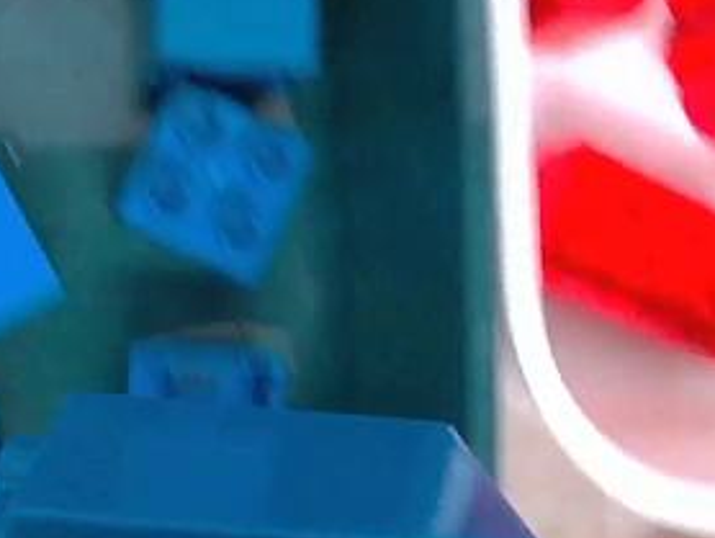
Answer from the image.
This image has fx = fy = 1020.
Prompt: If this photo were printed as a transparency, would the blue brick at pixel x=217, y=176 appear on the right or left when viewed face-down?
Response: right

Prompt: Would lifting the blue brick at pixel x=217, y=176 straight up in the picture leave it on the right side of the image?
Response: no

